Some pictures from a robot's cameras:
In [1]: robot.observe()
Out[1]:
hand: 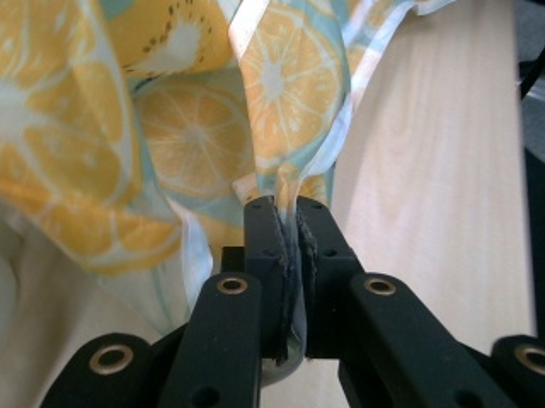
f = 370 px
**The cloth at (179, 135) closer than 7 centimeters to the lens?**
no

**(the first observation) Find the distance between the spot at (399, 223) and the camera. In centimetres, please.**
about 17.3 centimeters

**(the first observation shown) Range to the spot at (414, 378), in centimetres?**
about 5.0 centimeters

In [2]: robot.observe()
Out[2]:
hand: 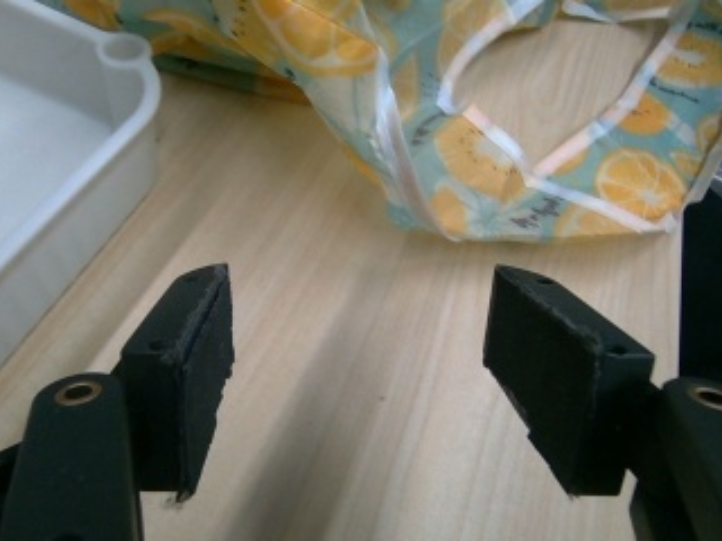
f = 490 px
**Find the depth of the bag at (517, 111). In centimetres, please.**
about 23.8 centimeters

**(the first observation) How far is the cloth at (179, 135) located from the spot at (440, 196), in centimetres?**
about 12.7 centimeters

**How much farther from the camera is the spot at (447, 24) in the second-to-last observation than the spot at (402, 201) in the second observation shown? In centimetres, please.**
8.0 centimeters

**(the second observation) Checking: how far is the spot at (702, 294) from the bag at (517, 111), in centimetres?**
about 15.9 centimeters

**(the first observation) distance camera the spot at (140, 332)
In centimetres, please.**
about 13.0 centimeters

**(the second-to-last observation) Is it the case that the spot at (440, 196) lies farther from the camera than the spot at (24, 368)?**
yes

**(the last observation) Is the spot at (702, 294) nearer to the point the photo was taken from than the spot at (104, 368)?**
no

